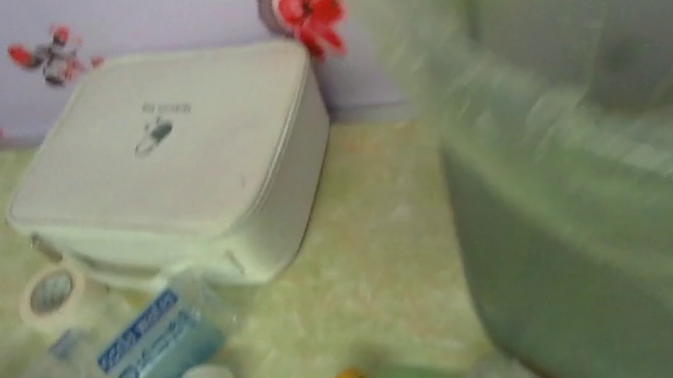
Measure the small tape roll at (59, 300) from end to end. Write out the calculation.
Physical span ≈ 6.0 cm
Edge pixels: (48, 334), (79, 271)
Span in pixels = √((79 - 48)² + (334 - 271)²) = 70 px
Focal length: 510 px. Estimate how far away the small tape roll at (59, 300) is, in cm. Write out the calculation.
Depth = focal length · physical span / span in pixels = 510 · 6.0 / 70 = 43.7 cm
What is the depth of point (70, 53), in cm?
55.2
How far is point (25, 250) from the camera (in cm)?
54.3
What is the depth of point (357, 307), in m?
0.416
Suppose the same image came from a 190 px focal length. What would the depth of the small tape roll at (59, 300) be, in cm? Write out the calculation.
Depth = focal length · physical span / span in pixels = 190 · 6.0 / 70 = 16.3 cm
